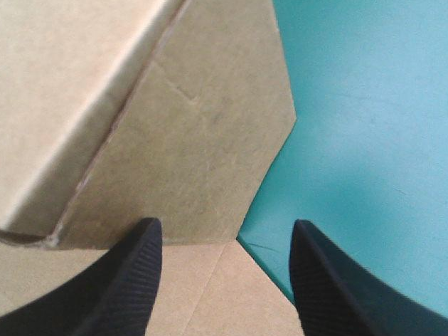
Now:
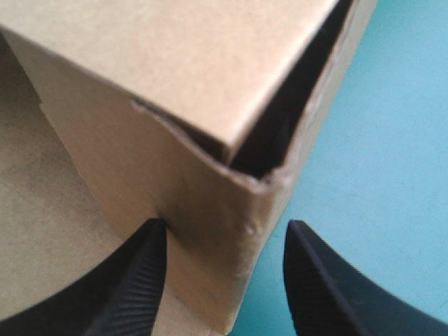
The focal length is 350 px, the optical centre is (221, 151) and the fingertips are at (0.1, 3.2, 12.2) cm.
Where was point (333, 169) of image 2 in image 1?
[353, 70]
